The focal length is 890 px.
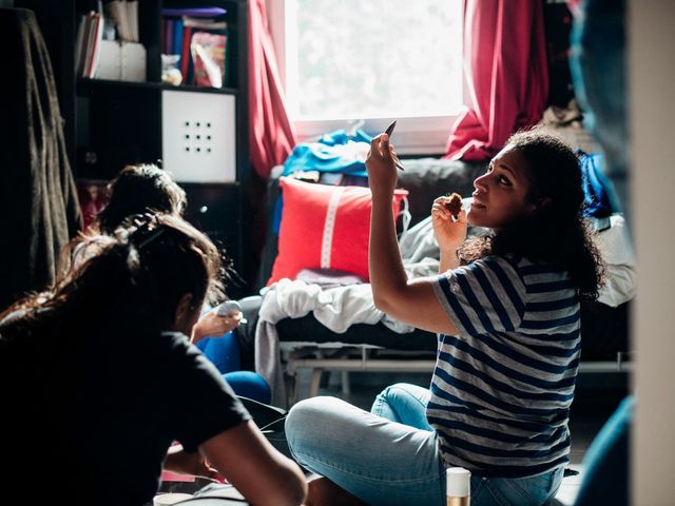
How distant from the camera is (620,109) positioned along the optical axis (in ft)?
1.93

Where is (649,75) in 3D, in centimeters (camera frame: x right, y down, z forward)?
(18, -10, 51)

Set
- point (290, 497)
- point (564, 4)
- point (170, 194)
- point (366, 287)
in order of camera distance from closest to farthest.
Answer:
point (290, 497) < point (170, 194) < point (366, 287) < point (564, 4)

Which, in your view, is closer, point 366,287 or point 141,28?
point 366,287

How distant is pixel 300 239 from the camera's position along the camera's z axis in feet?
10.5

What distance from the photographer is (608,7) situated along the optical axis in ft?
1.90

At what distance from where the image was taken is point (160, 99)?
3438 mm

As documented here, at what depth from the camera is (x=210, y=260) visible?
119cm

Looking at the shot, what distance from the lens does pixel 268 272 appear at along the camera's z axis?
3393 millimetres

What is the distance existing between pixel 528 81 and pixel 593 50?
9.54ft

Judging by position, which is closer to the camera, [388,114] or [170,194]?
[170,194]

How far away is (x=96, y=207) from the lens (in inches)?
130

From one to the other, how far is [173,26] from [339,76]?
0.79 m

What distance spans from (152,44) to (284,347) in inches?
53.1

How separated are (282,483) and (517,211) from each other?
0.69 m

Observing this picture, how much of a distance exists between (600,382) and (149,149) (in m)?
2.00

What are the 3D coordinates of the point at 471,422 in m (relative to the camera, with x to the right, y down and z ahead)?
(0.23, 0.29, 1.52)

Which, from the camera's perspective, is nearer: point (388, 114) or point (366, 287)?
point (366, 287)

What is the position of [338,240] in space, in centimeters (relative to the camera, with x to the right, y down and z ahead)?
(0, -4, 316)

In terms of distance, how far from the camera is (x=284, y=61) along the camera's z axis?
386 cm

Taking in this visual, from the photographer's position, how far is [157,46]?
3.39 metres

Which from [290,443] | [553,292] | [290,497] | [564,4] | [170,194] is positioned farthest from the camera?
[564,4]

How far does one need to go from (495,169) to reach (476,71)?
6.50 feet
